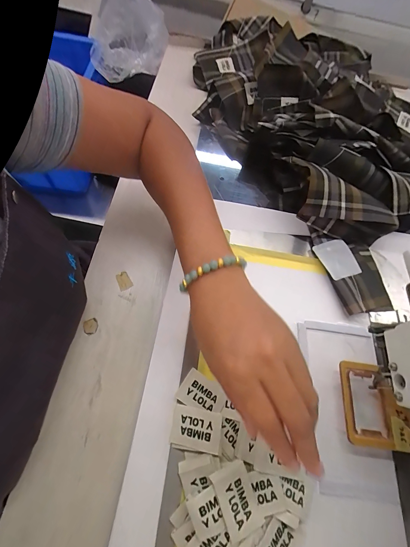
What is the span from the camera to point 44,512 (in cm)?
24.7

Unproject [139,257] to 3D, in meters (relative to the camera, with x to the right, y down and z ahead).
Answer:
(-0.096, -0.025, 0.363)

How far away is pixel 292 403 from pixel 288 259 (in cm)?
22.7

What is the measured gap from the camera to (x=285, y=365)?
177mm

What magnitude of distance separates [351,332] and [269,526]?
0.223 meters

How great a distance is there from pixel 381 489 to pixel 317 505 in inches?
2.83

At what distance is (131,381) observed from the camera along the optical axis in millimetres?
294

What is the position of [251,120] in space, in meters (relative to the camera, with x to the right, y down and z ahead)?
(0.082, -0.272, 0.434)

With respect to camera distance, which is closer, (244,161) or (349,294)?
(349,294)

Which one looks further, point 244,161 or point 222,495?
point 244,161

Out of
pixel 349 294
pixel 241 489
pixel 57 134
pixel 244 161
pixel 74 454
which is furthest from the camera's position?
pixel 244 161

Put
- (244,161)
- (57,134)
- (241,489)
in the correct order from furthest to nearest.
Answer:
(244,161)
(241,489)
(57,134)

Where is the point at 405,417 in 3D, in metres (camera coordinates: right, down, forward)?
(0.215, 0.153, 0.286)

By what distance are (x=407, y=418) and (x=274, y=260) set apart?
22.5cm

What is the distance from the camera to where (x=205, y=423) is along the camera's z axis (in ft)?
0.858

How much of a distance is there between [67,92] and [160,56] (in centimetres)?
53.5

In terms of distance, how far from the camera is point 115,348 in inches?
12.16

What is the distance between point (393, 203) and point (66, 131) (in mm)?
450

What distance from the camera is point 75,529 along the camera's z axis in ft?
0.802

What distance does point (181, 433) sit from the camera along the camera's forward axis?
0.853 feet

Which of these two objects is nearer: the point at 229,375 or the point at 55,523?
the point at 229,375

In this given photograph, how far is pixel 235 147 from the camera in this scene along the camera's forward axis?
437 millimetres

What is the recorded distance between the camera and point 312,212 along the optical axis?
35.5 centimetres
